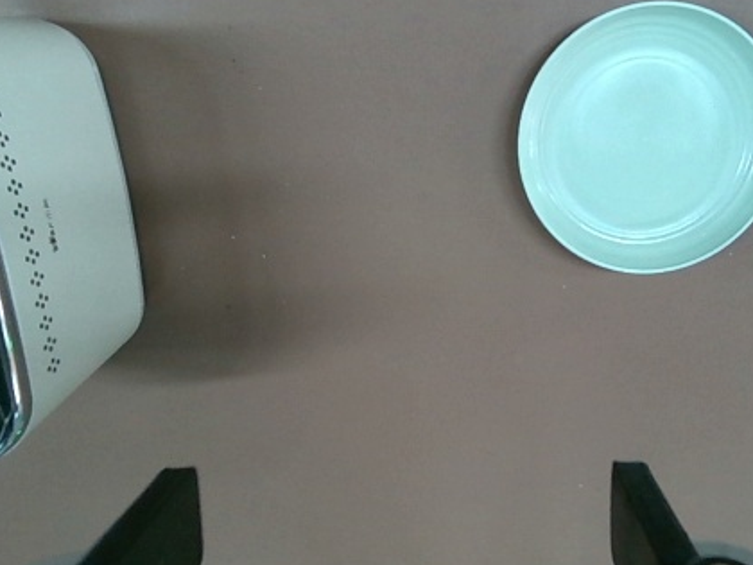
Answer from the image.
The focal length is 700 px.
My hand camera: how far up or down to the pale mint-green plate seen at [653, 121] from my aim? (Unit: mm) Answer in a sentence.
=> In the gripper's frame, the pale mint-green plate sits relative to its pointing line, up or down, at 103 mm up.
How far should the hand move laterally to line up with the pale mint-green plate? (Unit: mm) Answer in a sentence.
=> The arm's lateral step to align the jaws with the pale mint-green plate is 159 mm to the right.
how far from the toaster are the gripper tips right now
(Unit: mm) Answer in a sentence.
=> The toaster is located 303 mm from the end effector's fingertips.
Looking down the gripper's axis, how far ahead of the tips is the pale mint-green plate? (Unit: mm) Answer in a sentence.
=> Along where the gripper points, the separation between its tips and the pale mint-green plate is 365 mm.
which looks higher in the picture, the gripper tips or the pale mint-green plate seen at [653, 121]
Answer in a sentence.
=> In the picture, the pale mint-green plate seen at [653, 121] appears higher than the gripper tips.
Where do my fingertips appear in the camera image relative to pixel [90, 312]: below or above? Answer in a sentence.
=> The fingertips appear below pixel [90, 312] in the camera image.
